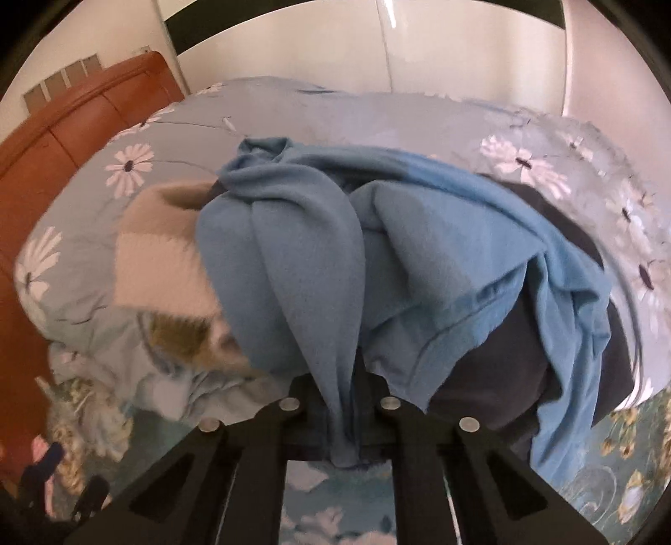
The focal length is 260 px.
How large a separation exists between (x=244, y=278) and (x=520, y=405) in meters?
0.206

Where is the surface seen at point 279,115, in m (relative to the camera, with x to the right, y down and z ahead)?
(-0.178, -0.555, 0.681)

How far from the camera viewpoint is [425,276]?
0.352 feet

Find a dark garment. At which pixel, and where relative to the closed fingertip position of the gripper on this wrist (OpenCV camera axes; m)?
[503,369], offset (0.114, 0.019, 0.013)

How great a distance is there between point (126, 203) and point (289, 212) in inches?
20.50

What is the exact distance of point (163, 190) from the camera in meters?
0.163

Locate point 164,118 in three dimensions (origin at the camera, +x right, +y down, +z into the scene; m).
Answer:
(-0.511, -0.509, 0.517)

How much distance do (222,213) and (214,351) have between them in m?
0.080

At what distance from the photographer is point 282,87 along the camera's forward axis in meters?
0.766

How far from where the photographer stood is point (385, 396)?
84mm

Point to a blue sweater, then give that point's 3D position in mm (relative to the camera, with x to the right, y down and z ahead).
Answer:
(420,252), at (38, -16, 110)

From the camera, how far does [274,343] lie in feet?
0.402

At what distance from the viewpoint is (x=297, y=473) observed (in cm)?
22.2

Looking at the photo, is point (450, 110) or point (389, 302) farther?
point (450, 110)

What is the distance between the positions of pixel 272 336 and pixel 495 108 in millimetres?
1012

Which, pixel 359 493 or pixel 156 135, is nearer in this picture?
pixel 359 493

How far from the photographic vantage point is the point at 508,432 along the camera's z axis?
0.146 meters

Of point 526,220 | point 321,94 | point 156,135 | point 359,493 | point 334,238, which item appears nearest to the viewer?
point 334,238

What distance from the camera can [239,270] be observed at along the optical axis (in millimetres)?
123
